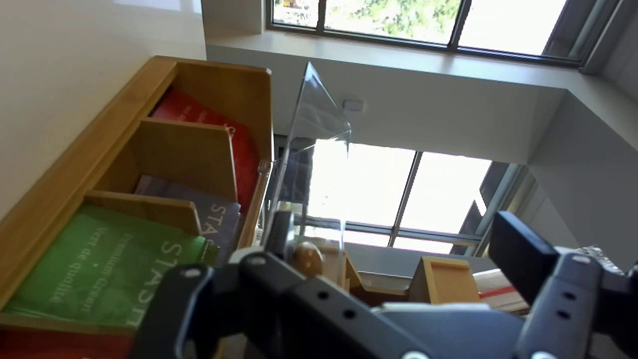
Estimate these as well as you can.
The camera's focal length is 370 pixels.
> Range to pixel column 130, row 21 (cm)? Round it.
approximately 25 centimetres
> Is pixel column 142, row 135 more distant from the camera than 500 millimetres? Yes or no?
no
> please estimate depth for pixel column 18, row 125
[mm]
approximately 172 millimetres
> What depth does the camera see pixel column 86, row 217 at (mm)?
approximately 192 millimetres
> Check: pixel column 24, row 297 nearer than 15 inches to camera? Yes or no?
yes
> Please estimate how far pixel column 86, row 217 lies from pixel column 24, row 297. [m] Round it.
approximately 0.05 metres
